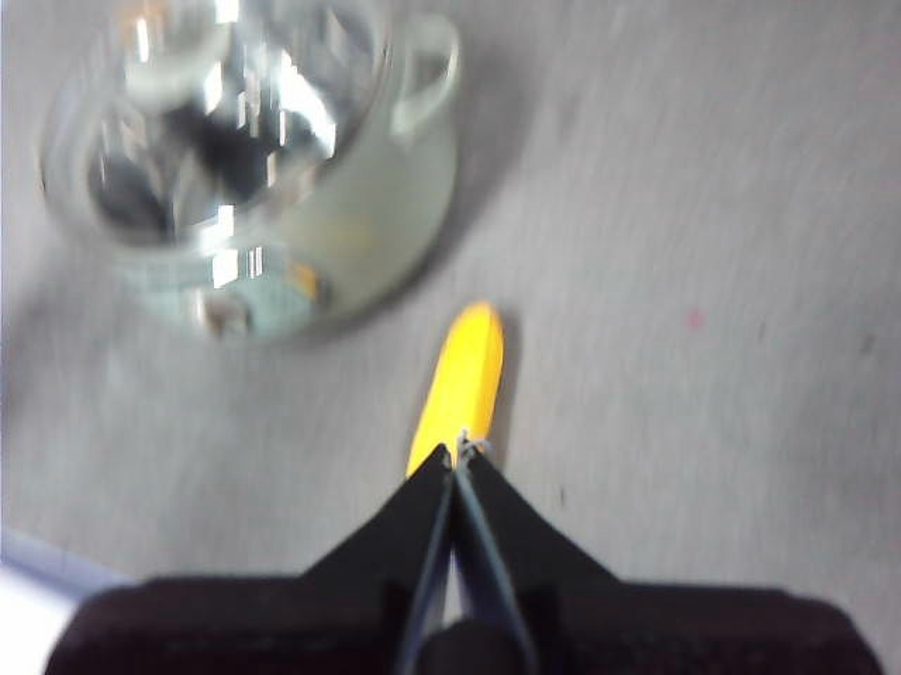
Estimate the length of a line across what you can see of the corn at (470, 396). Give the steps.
Physical size ≈ 4.0 cm
Edges: (431, 384), (495, 405)
Size in pixels = √((495 - 431)² + (405 - 384)²) = 67 px
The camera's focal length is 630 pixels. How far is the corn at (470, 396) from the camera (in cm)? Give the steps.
Depth = focal length × physical size / size in pixels = 630 × 4.0 / 67 = 37.6 cm
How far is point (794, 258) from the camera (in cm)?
37.4
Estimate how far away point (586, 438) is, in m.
0.369
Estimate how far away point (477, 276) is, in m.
0.436
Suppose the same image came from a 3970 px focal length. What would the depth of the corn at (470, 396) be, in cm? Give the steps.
Depth = focal length × physical size / size in pixels = 3970 × 4.0 / 67 = 237.0 cm
